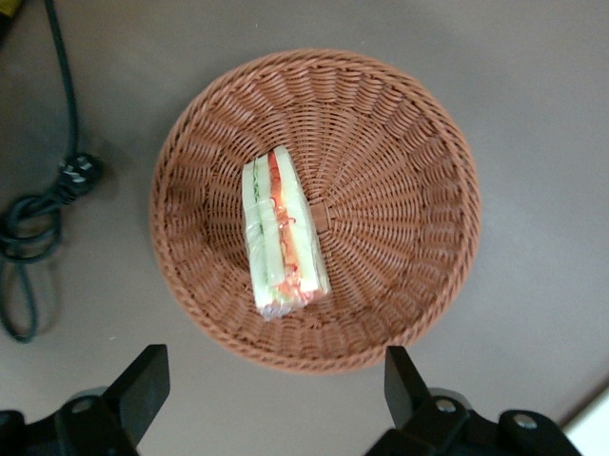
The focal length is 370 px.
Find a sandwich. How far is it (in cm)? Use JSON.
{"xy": [280, 233], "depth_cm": 28.4}
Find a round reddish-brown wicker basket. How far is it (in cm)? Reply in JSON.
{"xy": [399, 190], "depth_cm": 35.5}
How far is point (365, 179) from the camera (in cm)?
35.4
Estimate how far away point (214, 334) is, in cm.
34.7
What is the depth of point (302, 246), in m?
0.276
